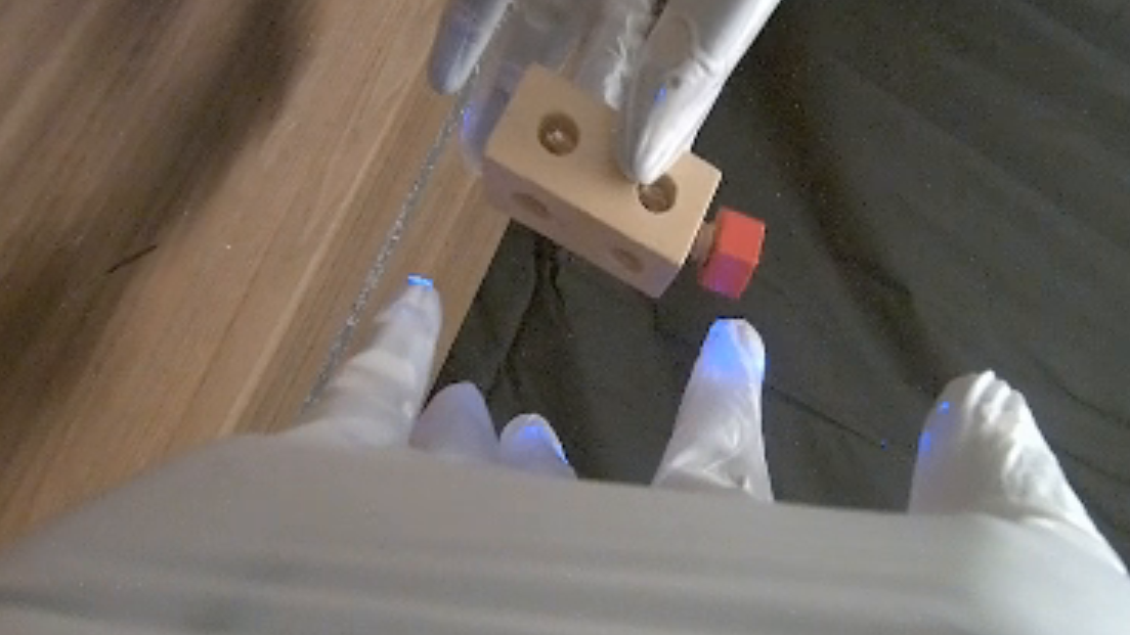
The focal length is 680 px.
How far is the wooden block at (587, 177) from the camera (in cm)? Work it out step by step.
Real size ≈ 6.5 cm
Opposite edges: (495, 122), (692, 240)
Size in the image = sqrt((692 - 495)^2 + (240 - 122)^2) = 230 px
Distance = focal length * real size / size in the image = 680 * 6.5 / 230 = 19.2 cm
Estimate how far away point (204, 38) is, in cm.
22.3
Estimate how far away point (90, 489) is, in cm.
25.2
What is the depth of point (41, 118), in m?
0.180
